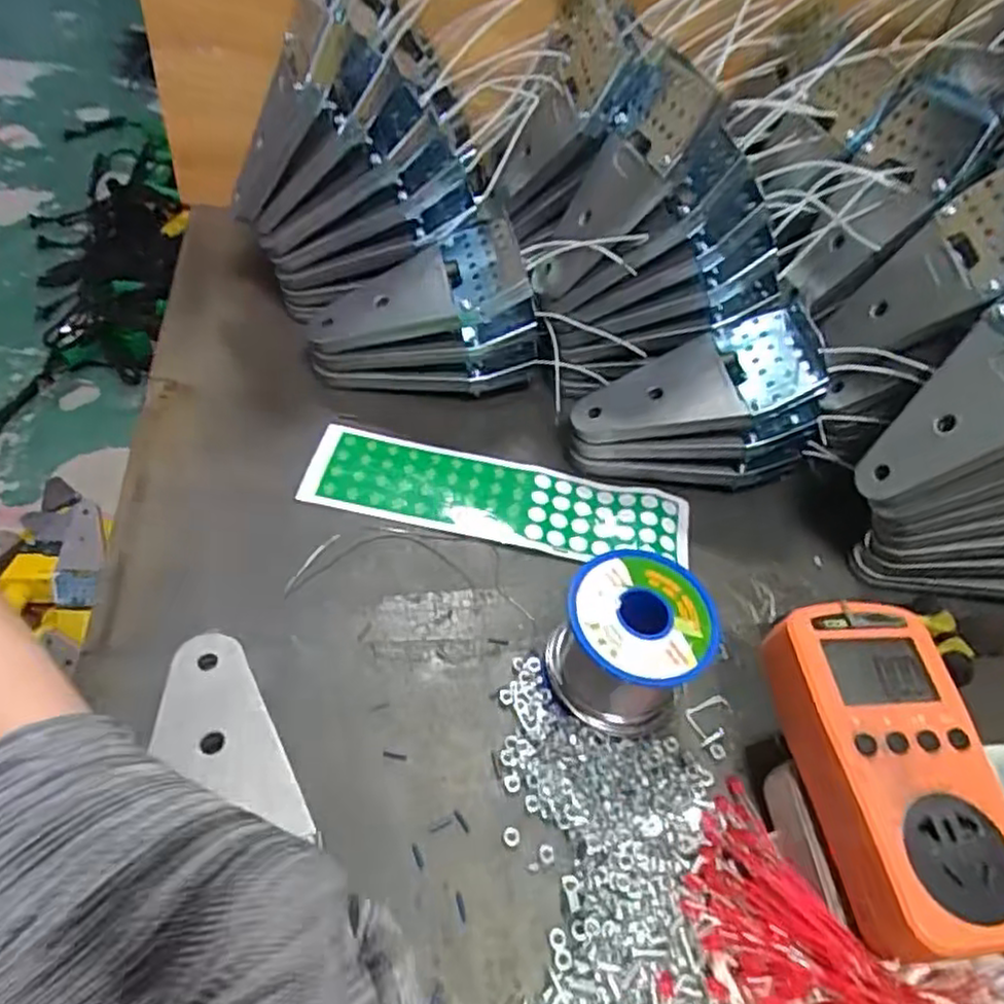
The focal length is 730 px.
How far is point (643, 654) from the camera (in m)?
0.30
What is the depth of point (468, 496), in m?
0.42
